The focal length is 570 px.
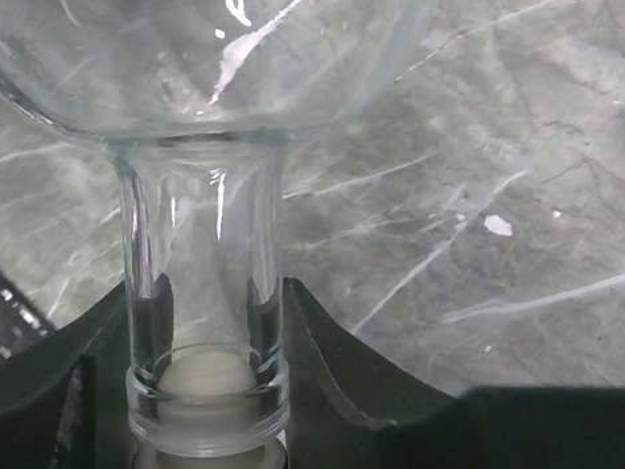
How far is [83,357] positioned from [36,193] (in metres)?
0.119

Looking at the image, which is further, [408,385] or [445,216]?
[445,216]

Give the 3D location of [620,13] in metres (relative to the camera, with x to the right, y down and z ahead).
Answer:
(0.078, -0.056, 0.155)

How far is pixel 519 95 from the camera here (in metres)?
0.162

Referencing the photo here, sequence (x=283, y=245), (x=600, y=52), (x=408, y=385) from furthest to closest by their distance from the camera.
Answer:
(x=283, y=245)
(x=600, y=52)
(x=408, y=385)

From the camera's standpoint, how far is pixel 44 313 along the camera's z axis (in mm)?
196

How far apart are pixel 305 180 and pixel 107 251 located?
72 mm

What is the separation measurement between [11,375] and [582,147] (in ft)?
0.494

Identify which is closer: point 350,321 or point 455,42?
point 455,42

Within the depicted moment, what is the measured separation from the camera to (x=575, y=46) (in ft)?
0.518

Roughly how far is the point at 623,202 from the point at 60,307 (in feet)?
0.587

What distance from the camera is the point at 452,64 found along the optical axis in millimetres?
162

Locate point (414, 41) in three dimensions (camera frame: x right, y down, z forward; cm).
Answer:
(2.8, -5.4, 16.3)

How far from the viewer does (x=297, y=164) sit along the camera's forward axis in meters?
0.173

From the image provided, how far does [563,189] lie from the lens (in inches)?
6.61

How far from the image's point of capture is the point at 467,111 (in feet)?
0.540

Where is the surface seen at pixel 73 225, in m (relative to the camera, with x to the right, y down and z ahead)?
(-0.081, -0.003, 0.186)

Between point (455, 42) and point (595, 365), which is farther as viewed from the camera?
point (595, 365)

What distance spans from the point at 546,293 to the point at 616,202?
31 mm

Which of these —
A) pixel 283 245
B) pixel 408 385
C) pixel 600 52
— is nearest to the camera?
pixel 408 385

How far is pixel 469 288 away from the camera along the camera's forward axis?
17.8cm

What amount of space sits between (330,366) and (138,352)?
0.047 m

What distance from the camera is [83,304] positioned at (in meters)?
0.194
